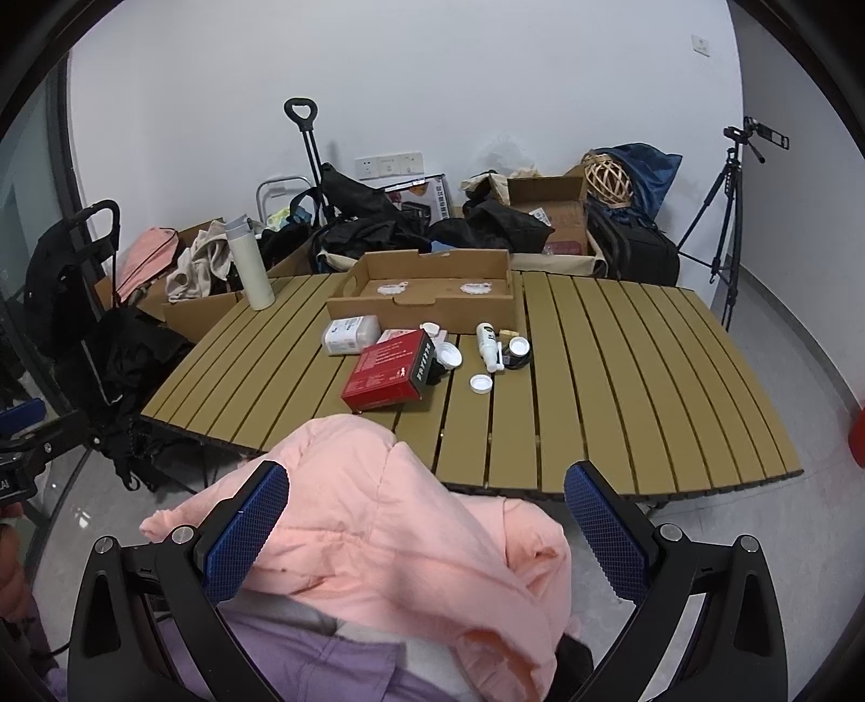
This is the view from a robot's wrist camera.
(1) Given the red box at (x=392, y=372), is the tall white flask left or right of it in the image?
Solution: left
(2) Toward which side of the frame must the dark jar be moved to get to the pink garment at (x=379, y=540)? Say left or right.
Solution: left
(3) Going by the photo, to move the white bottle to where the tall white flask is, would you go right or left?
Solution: left
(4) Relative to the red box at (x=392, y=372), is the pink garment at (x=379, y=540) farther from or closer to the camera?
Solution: closer
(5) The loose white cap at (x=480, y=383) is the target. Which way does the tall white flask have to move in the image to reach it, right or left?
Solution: right
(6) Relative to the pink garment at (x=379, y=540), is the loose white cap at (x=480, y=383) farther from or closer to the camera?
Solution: farther
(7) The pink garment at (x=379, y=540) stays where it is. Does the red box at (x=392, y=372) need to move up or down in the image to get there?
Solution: down
